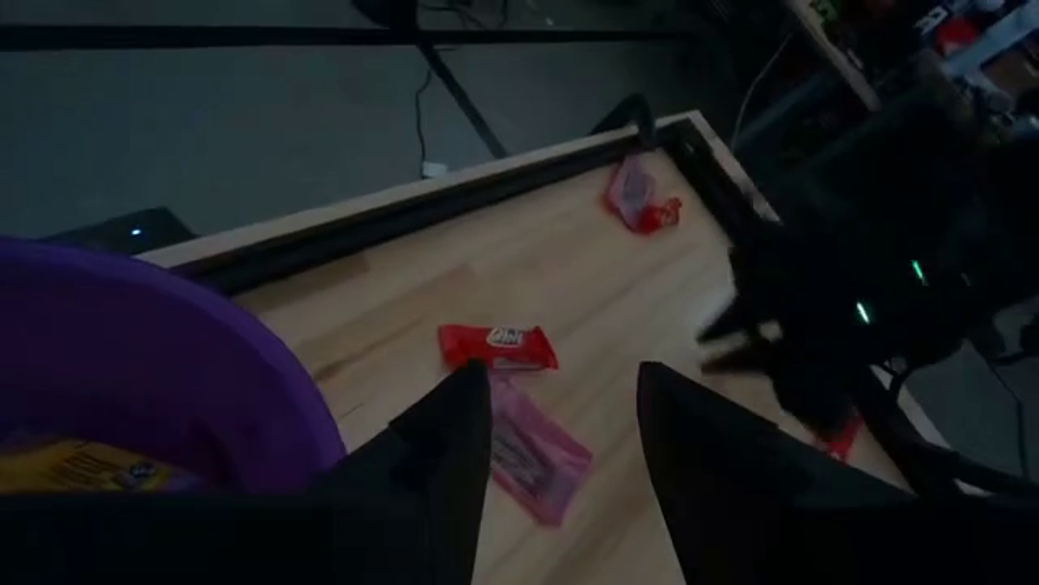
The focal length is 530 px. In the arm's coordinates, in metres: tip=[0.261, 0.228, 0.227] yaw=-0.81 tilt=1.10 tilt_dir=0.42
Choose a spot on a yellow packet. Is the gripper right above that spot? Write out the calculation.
Yellow packet: at (80, 468)
Where the gripper would land: (298, 567)
Offset right in the picture: about -0.097 m
Offset up in the picture: about 0.015 m
Picture right, in the arm's axes = (cos(yaw), sin(yaw)) = (cos(-0.81), sin(-0.81)) = (0.689, -0.724)
Picture up, in the arm's axes = (-sin(yaw), cos(yaw)) = (0.724, 0.689)
Move = offset right * picture right + offset up * picture up = -0.097 * (0.689, -0.724) + 0.015 * (0.724, 0.689) = (-0.056, 0.081) m
Target = tip + move = (0.261, 0.228) + (-0.056, 0.081) = (0.205, 0.309) m
Distance to move = sqrt((-0.056)^2 + 0.081^2) = 0.098 m
Lined up (within 0.02 m)? 0.098 >= 0.02, so no
